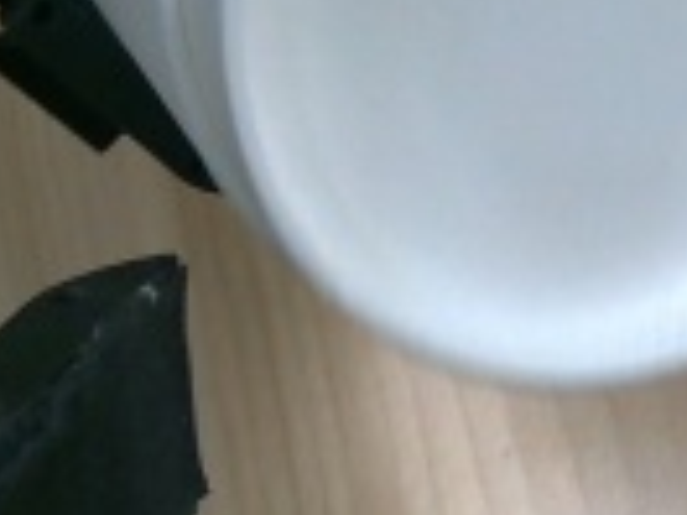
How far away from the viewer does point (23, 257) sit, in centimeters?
23
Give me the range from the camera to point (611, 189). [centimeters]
10
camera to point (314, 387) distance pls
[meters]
0.22
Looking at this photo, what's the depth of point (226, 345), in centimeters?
22
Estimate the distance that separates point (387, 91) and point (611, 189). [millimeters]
22
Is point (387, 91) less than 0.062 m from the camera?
No.
